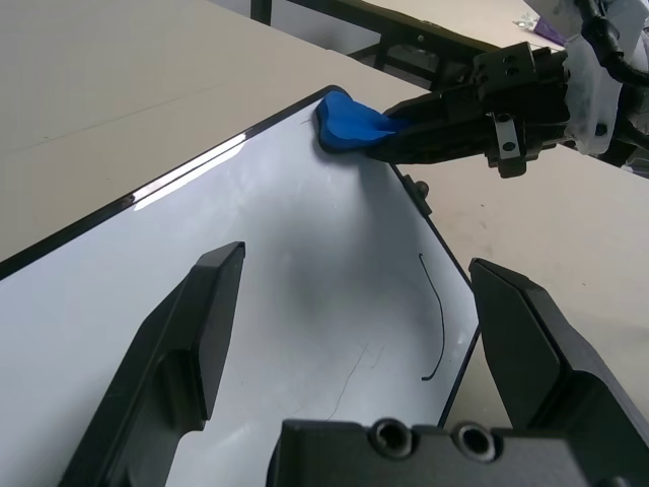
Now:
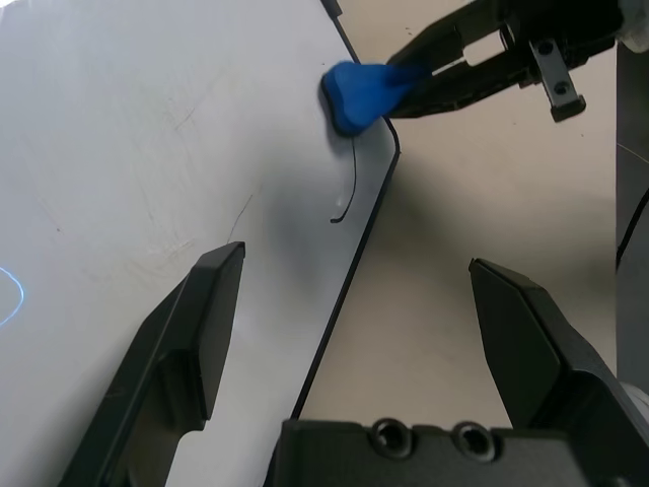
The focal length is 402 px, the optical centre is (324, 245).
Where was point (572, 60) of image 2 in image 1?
moved
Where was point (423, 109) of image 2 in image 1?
moved
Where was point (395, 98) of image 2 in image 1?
moved
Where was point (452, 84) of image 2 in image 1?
moved
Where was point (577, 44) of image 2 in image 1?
moved
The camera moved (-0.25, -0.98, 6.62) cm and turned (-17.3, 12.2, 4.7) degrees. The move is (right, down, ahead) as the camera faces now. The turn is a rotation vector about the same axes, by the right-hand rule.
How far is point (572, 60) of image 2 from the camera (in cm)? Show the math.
Match in image 1: it moved, so can't triangulate
Depth ≈ 18.8 cm
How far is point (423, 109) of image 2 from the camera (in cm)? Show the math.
Match in image 1: it moved, so can't triangulate
Depth ≈ 23.0 cm
